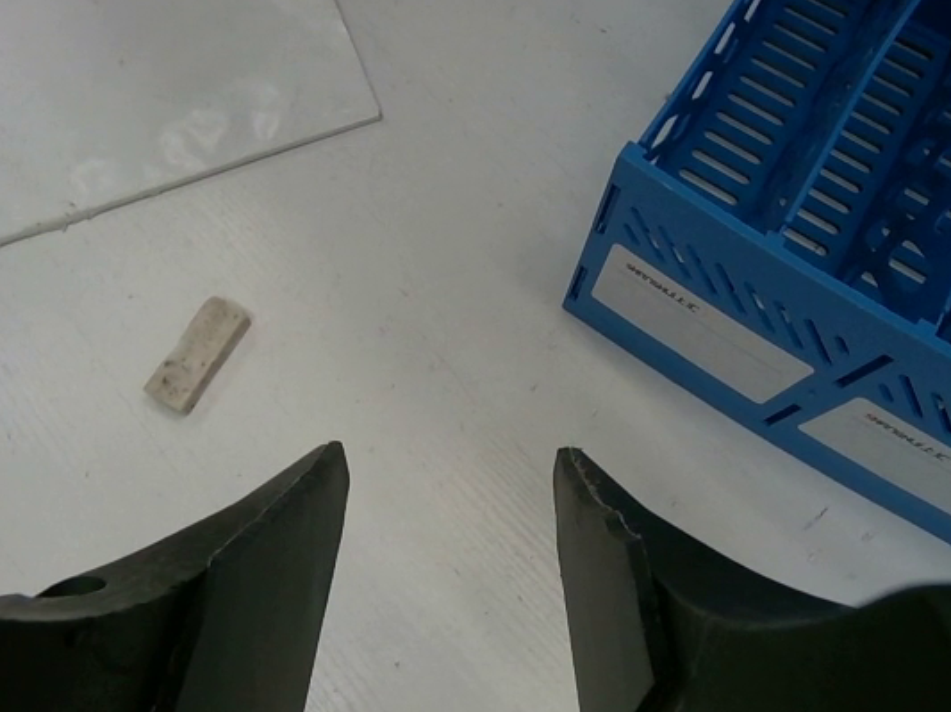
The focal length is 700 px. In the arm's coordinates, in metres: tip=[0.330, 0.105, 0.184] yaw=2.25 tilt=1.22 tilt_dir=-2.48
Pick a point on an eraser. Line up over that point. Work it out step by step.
Eraser: pixel (198, 354)
Going straight down, the gripper lands at: (446, 548)
Error right in the image ~ -0.115 m
Error up in the image ~ 0.084 m
Image right, in the arm's axes = (cos(yaw), sin(yaw)) = (cos(2.25), sin(2.25)) = (-0.628, 0.778)
Image up, in the arm's axes = (-sin(yaw), cos(yaw)) = (-0.778, -0.628)
Move = error right * image right + error up * image up = -0.115 * (-0.628, 0.778) + 0.084 * (-0.778, -0.628) = (0.007, -0.142) m
Goal = tip + move = (0.330, 0.105) + (0.007, -0.142) = (0.337, -0.037) m
Distance to move = sqrt(0.007**2 + (-0.142)**2) = 0.142 m
Lined up before the move (within 0.02 m)? 0.142 >= 0.02, so no
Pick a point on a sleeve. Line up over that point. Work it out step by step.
Sleeve: pixel (122, 91)
Going straight down, the gripper lands at: (446, 548)
Error right in the image ~ -0.175 m
Error up in the image ~ 0.231 m
Image right, in the arm's axes = (cos(yaw), sin(yaw)) = (cos(2.25), sin(2.25)) = (-0.628, 0.778)
Image up, in the arm's axes = (-sin(yaw), cos(yaw)) = (-0.778, -0.628)
Move = error right * image right + error up * image up = -0.175 * (-0.628, 0.778) + 0.231 * (-0.778, -0.628) = (-0.070, -0.281) m
Goal = tip + move = (0.330, 0.105) + (-0.070, -0.281) = (0.260, -0.176) m
Distance to move = sqrt((-0.070)**2 + (-0.281)**2) = 0.290 m
Lined up before the move (within 0.02 m)? 0.290 >= 0.02, so no
